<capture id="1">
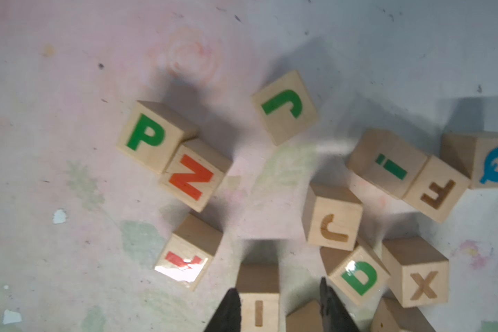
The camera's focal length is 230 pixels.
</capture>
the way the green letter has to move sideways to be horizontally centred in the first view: right.
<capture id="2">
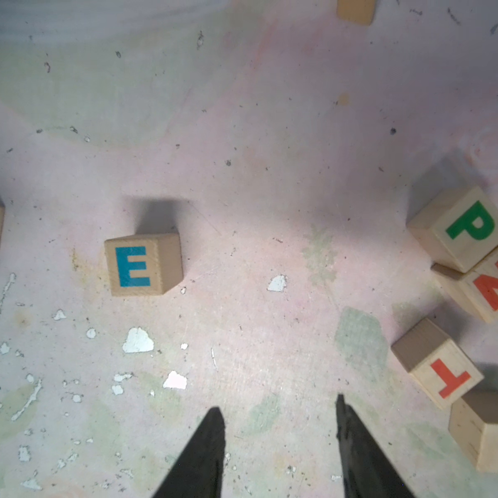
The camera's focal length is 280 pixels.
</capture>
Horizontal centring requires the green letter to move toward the left.
